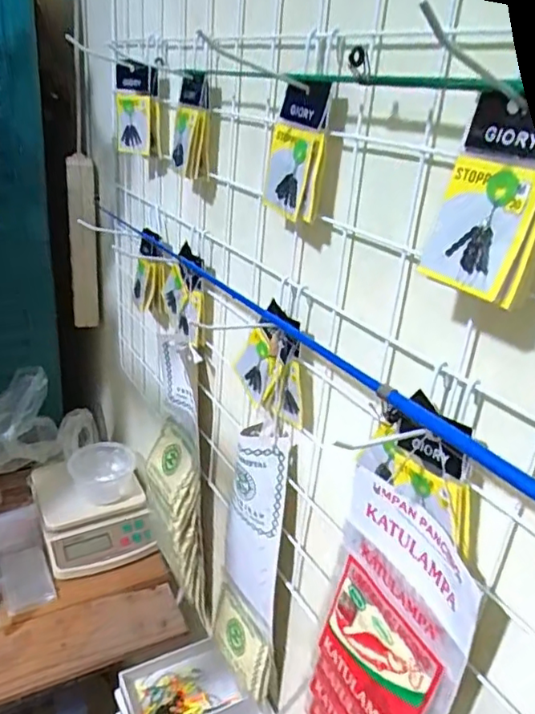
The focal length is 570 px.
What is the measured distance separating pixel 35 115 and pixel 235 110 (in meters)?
0.37

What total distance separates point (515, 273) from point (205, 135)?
33.4 centimetres

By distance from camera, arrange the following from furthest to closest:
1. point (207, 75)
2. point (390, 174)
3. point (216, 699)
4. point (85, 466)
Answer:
point (85, 466) → point (216, 699) → point (207, 75) → point (390, 174)

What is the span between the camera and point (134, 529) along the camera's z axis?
82.7 centimetres

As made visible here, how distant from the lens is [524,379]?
0.30 meters

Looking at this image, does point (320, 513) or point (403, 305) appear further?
point (320, 513)

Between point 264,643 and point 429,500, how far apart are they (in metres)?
0.32

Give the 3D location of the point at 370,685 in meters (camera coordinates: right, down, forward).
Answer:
(0.073, 0.233, 0.407)

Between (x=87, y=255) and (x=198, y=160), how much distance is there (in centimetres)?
37.6

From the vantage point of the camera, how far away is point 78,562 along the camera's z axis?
2.566 feet

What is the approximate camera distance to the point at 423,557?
365 millimetres

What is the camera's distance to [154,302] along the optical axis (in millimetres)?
687

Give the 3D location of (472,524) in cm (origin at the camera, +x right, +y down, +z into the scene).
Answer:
(12.6, 10.2, 35.0)

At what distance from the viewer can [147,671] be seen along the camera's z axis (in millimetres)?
669

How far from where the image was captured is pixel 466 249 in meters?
0.28

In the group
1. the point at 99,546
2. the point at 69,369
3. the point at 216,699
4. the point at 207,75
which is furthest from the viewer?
the point at 69,369

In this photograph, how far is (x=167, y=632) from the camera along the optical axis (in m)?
0.72

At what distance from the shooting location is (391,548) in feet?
1.27

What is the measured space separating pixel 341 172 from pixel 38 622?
0.67 m

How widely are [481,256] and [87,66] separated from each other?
22.69 inches

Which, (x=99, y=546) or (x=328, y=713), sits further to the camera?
(x=99, y=546)

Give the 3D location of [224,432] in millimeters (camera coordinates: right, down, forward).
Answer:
(-48, 84, 639)

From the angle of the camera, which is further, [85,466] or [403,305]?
[85,466]
